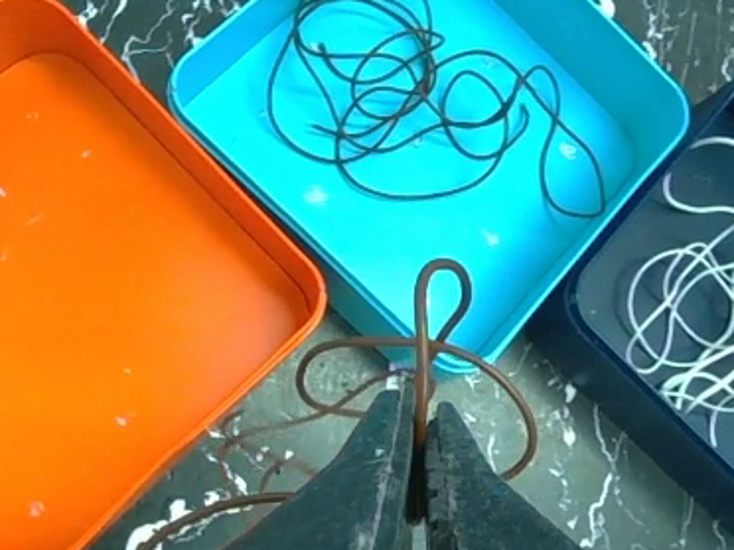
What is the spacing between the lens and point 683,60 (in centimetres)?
47.9

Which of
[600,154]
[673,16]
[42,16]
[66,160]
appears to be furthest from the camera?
[673,16]

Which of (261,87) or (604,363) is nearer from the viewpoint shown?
(604,363)

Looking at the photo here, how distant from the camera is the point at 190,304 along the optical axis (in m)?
0.397

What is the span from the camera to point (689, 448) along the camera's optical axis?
38.4 cm

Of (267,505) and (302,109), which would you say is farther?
(302,109)

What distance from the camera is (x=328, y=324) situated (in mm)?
409

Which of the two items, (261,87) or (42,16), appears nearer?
(42,16)

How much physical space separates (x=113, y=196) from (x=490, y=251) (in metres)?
0.182

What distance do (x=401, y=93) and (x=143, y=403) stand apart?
197 mm

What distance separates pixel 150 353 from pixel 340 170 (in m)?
0.125

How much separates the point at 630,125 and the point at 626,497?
0.196 metres

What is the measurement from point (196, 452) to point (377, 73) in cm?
20.6

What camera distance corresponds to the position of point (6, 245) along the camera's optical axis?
1.273 ft

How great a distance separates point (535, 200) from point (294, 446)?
0.175m

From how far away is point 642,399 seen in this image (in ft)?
1.257

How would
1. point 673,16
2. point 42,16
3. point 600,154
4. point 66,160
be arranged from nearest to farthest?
point 42,16 → point 66,160 → point 600,154 → point 673,16

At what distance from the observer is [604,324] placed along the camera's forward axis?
0.429 m

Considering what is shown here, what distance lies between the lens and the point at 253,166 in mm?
415

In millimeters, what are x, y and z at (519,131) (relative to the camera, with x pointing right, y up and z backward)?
(81, 75, -445)

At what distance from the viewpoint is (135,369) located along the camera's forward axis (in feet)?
1.268

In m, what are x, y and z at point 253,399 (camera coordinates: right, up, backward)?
(-0.051, -0.057, -0.395)

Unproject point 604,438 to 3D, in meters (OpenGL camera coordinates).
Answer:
(0.121, -0.083, -0.421)
